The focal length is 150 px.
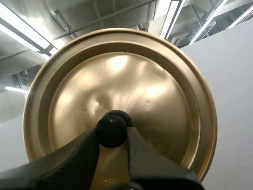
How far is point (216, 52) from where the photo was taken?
18.46 inches

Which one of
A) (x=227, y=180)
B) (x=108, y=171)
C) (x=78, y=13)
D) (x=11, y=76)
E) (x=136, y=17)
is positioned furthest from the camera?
(x=11, y=76)

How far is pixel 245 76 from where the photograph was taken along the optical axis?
0.46 meters

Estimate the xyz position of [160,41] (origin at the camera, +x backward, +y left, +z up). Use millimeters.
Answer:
(-153, -31, 53)

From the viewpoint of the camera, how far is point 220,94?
459mm

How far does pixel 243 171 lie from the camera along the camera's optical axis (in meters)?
0.43

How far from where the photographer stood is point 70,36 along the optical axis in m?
2.17

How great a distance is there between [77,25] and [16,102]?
2355 millimetres

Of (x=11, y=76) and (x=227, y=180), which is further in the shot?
(x=11, y=76)

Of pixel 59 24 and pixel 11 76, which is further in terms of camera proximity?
pixel 11 76

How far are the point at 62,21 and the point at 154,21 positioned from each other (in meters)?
1.66

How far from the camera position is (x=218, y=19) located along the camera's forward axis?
14.284ft

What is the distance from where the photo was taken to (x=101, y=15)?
2033mm

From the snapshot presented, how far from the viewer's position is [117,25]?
2.31 metres

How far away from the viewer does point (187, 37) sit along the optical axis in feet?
13.80

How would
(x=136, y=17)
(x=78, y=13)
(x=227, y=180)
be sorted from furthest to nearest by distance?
(x=136, y=17), (x=78, y=13), (x=227, y=180)

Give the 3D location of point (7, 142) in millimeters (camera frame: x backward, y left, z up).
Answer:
(-457, 365, -144)

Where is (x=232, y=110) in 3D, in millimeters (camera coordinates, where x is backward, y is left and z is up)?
(-454, -307, -48)

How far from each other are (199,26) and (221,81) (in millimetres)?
4227

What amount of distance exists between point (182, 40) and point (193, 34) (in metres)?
0.33

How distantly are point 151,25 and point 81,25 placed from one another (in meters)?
1.42

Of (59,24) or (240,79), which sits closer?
(240,79)

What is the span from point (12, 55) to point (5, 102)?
1696 mm
